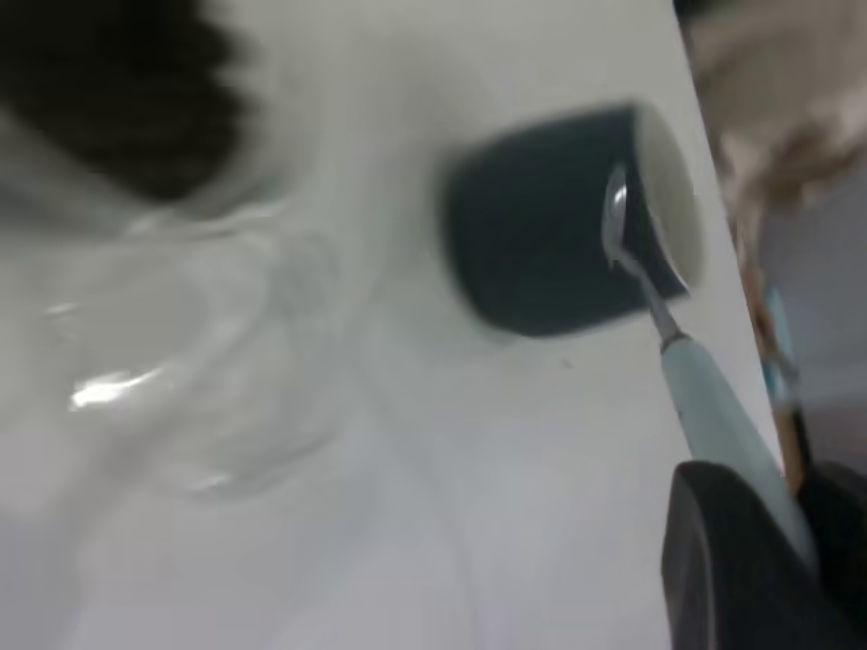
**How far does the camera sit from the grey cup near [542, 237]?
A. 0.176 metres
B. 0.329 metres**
B

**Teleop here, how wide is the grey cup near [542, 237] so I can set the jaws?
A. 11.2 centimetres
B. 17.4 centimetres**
A

